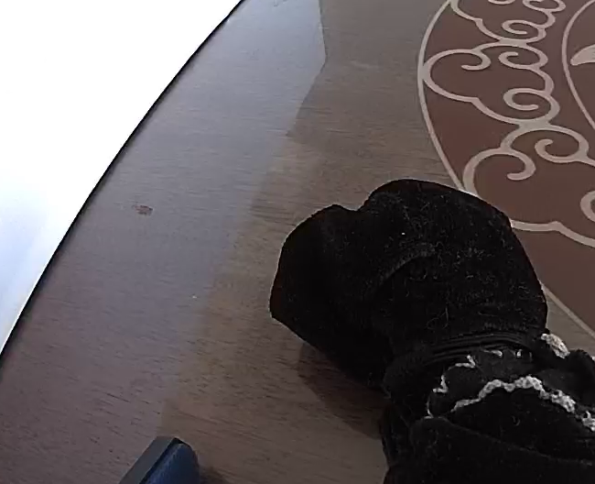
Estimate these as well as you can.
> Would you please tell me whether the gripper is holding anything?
The gripper doesn't appear to be holding anything.
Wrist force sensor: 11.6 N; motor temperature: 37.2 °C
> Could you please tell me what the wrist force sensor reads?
The wrist force sensor reads 11.6 N.
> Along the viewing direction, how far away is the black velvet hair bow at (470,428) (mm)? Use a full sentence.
From the viewpoint of this photo, the black velvet hair bow at (470,428) is 75 millimetres away.
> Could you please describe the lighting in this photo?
Bright top left, dimmer elsewhere
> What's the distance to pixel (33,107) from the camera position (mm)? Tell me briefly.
The range from the camera to pixel (33,107) is 153 millimetres.
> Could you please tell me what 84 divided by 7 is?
84 divided by 7 is 12.
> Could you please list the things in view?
Black velvety fabric item, patterned wooden surface, dark blue tip at the bottom edge
